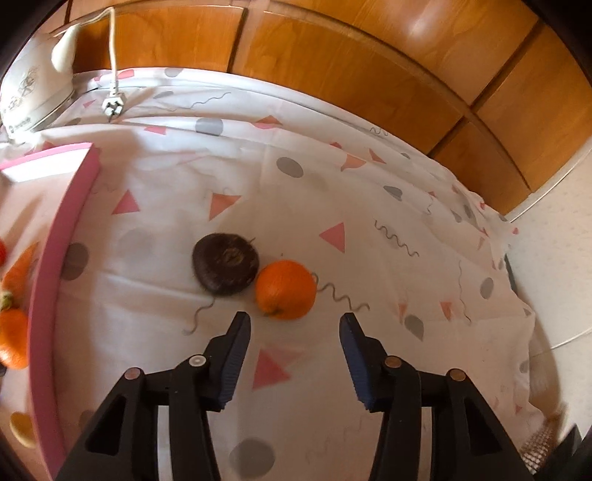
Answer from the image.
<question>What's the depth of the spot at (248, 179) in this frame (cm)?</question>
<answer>~19.5 centimeters.</answer>
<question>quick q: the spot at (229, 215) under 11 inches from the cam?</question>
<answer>Yes.</answer>
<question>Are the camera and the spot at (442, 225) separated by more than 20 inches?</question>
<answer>No.</answer>
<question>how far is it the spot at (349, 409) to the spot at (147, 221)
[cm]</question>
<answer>~20.6 centimeters.</answer>
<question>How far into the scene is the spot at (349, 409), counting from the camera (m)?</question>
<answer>~0.137 meters.</answer>
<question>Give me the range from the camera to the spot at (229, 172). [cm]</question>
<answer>~19.1 centimeters.</answer>
